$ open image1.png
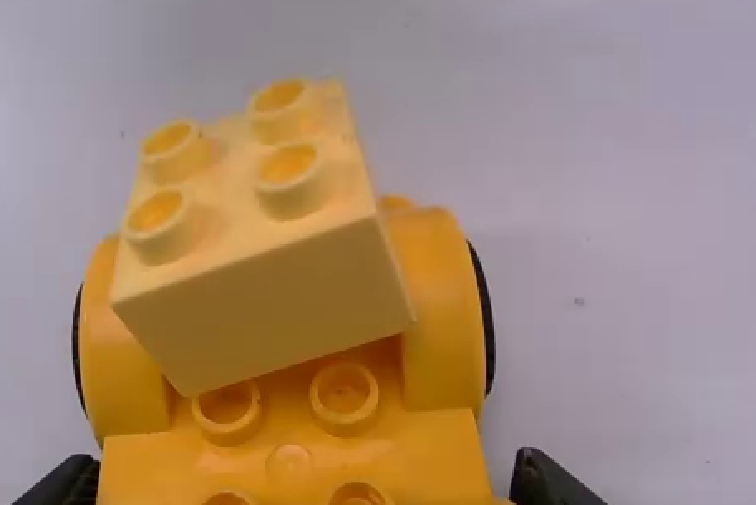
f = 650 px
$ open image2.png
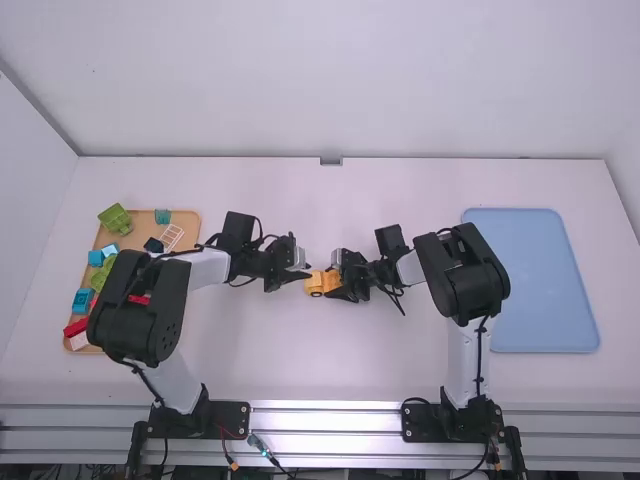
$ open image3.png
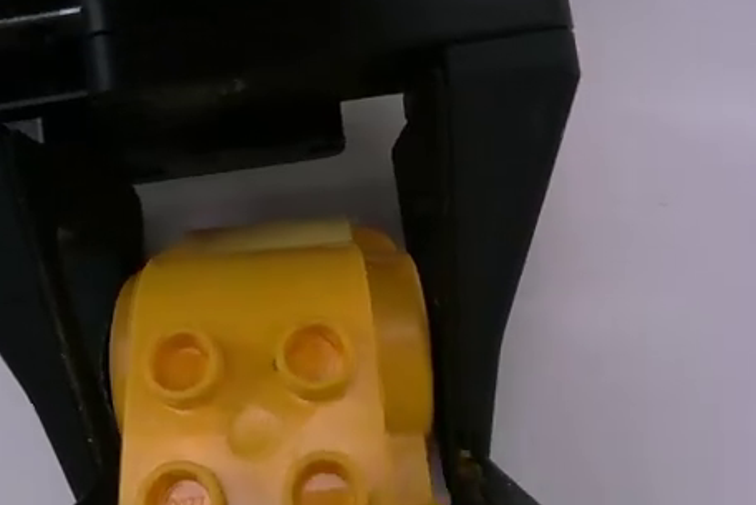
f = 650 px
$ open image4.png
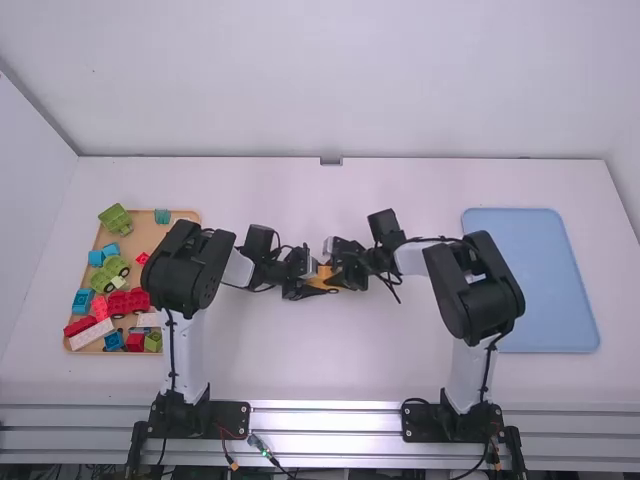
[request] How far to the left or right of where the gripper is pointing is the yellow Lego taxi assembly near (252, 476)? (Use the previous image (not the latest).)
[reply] left 0.6 centimeters
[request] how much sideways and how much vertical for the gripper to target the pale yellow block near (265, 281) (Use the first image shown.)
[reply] left 0.5 centimeters, up 3.7 centimeters
